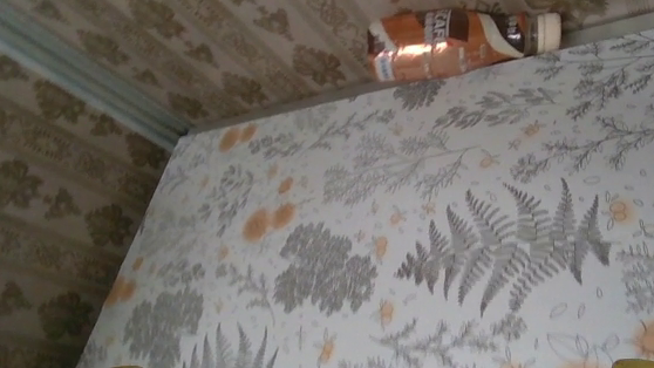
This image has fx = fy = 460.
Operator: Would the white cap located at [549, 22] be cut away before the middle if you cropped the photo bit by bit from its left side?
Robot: no
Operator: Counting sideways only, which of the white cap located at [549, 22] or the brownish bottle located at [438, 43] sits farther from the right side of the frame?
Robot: the brownish bottle
